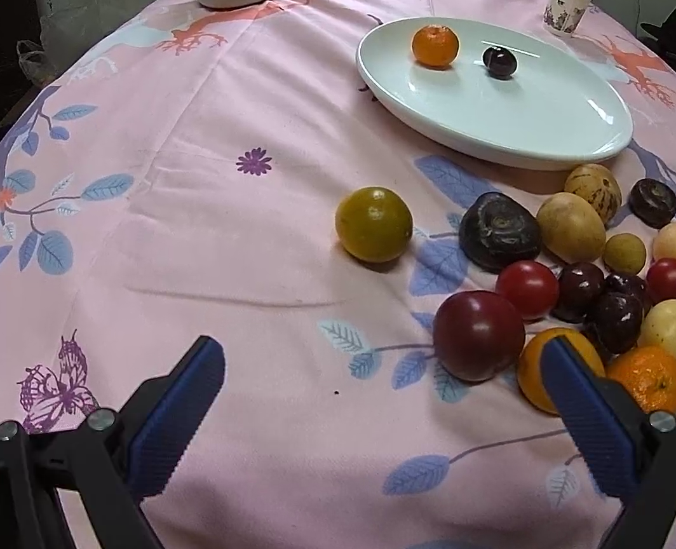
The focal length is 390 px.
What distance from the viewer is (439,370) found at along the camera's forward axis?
0.561 feet

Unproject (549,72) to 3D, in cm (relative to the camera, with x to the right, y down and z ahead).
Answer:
(22.2, -21.2, 32.9)

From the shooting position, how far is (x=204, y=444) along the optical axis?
0.146 m

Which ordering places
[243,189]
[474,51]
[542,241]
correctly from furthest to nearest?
[474,51] → [243,189] → [542,241]

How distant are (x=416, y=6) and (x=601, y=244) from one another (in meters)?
0.465

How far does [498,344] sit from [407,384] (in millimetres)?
45

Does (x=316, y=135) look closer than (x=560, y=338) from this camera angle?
No

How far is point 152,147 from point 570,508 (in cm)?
33.3

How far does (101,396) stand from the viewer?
154mm

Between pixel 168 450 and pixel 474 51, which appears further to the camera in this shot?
pixel 474 51

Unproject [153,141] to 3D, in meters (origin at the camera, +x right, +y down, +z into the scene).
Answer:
(-0.147, -0.098, 0.268)

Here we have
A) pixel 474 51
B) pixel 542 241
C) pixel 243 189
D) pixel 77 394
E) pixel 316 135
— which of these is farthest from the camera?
pixel 474 51

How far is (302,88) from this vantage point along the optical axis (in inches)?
12.34

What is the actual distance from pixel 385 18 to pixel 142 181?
14.68 inches

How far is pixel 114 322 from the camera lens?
7.09 inches

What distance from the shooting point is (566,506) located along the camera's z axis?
113 mm

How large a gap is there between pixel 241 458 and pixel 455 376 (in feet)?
0.327

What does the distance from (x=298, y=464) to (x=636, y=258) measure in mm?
215

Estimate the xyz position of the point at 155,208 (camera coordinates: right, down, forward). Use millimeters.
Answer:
(-119, -39, 230)

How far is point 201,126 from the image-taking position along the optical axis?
0.916 feet

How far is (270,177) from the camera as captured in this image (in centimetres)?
24.7

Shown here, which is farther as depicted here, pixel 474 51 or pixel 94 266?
pixel 474 51

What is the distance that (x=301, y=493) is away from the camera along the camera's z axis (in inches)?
5.23
